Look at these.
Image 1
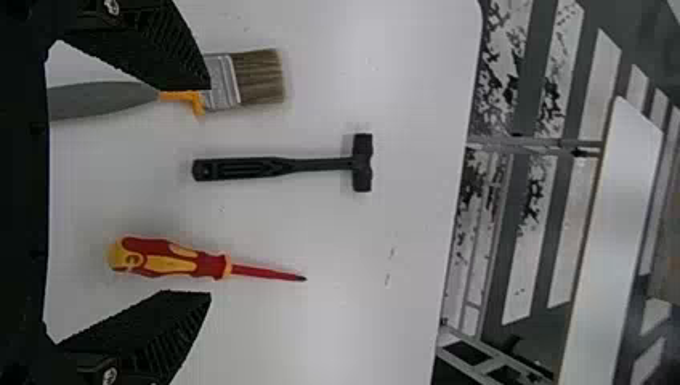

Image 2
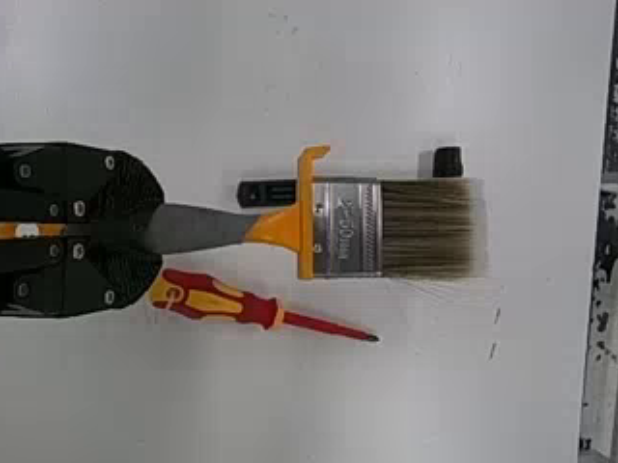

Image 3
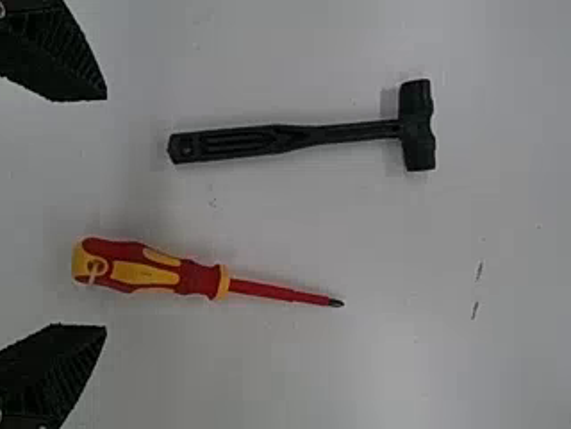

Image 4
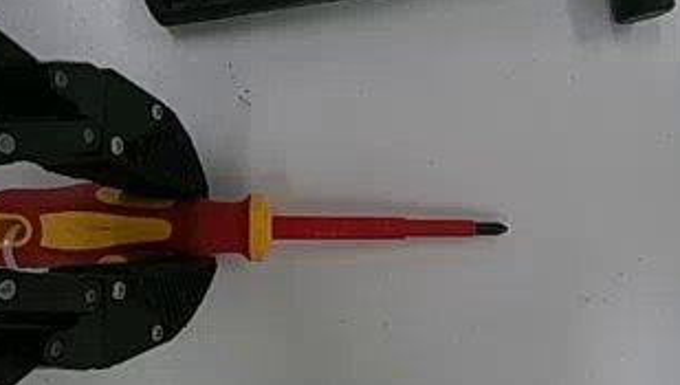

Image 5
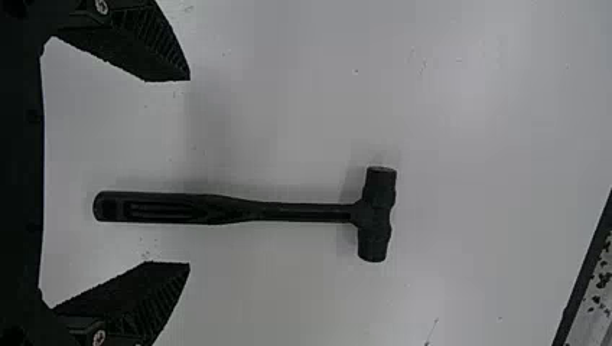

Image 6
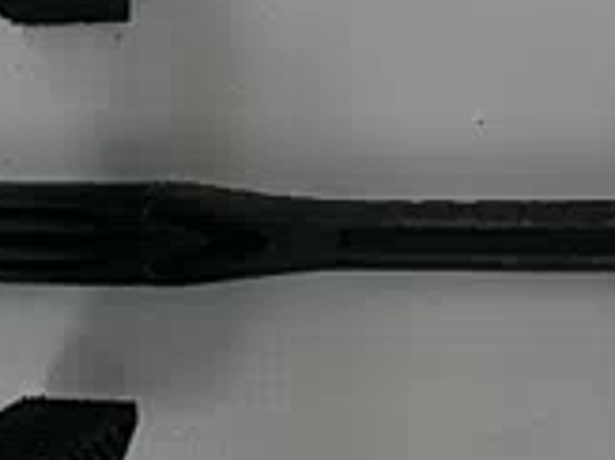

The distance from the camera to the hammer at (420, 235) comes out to 16.2 centimetres.
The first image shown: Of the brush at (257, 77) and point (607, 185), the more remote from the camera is point (607, 185).
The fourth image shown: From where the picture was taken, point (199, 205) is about 18.0 centimetres away.
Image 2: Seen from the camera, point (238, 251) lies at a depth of 32.7 centimetres.
